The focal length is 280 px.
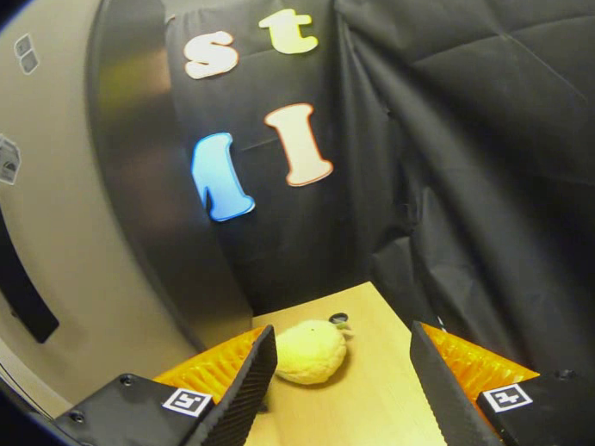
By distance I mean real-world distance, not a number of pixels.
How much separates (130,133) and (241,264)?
65.0cm

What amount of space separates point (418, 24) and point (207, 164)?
0.769m

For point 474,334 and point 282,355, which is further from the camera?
point 474,334

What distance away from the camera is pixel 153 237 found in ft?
1.097

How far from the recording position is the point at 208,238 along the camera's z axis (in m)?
0.568

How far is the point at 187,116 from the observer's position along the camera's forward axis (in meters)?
0.771

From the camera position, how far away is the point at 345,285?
39.66 inches

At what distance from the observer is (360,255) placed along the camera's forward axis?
1004 millimetres

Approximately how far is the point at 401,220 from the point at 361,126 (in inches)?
16.03

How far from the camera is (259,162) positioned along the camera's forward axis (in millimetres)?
859

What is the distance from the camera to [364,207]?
0.952 m

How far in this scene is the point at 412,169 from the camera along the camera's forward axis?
841 millimetres

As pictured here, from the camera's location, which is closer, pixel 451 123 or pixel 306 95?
pixel 451 123

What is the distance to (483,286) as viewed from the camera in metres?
0.630

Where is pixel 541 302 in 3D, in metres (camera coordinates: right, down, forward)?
(0.558, 0.224, 0.424)

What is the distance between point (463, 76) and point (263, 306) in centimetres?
99.5

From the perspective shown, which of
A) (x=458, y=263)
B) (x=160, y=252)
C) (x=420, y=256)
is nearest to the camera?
(x=160, y=252)

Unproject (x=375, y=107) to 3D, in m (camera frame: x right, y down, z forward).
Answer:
(0.259, -0.458, 0.842)

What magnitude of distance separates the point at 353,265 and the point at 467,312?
0.463m

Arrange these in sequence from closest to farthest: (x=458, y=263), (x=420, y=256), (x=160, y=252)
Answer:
(x=160, y=252) → (x=458, y=263) → (x=420, y=256)

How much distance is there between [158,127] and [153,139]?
1.64 inches

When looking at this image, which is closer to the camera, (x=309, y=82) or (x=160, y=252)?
(x=160, y=252)

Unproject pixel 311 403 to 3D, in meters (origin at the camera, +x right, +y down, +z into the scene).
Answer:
(0.009, 0.411, 0.438)
